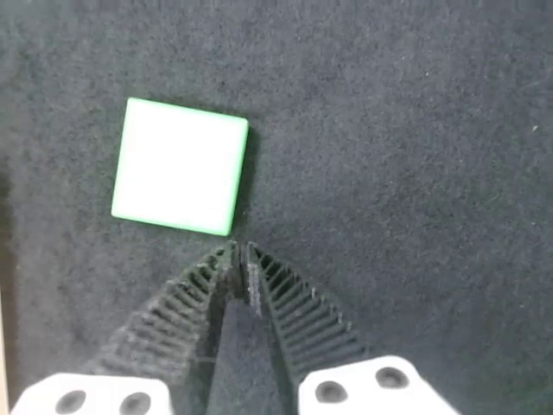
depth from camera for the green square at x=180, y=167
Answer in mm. 118 millimetres
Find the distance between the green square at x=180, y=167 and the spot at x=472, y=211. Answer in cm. 9.5 centimetres
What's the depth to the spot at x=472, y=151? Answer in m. 0.129 metres
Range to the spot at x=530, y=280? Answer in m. 0.132 metres
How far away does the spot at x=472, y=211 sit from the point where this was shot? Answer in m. 0.130 metres
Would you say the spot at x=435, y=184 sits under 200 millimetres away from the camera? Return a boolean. true
